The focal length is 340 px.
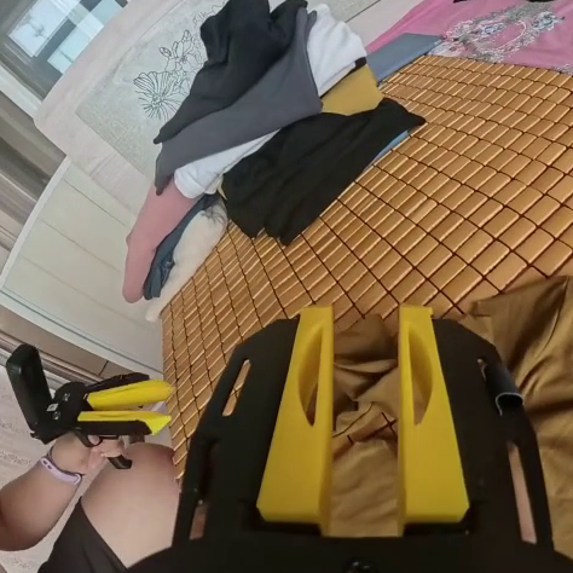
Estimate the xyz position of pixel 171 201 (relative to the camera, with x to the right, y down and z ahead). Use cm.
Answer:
(-22.4, -16.0, 63.1)

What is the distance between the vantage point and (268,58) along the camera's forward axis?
43.7 centimetres

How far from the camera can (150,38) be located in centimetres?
77.2

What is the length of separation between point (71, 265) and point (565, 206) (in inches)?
57.32

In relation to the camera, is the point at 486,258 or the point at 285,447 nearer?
the point at 285,447

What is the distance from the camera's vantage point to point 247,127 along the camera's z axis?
48.9cm

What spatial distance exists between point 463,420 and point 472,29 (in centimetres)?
94.2

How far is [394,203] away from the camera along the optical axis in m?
0.45

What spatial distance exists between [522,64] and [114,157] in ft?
3.42

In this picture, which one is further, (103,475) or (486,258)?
(103,475)

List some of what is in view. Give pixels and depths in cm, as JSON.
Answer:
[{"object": "crumpled sleeve", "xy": [365, 393], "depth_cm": 29.9}]

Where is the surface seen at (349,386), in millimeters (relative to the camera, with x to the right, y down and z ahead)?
(59, 96, 312)

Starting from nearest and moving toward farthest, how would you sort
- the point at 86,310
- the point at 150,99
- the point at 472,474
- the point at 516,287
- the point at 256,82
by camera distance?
the point at 472,474 → the point at 516,287 → the point at 256,82 → the point at 150,99 → the point at 86,310

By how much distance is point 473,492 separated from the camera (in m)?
0.05

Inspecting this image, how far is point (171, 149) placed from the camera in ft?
1.85

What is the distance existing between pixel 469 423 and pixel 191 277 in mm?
749

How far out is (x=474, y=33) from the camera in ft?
1.93

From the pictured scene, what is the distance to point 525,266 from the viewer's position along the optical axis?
0.28 meters
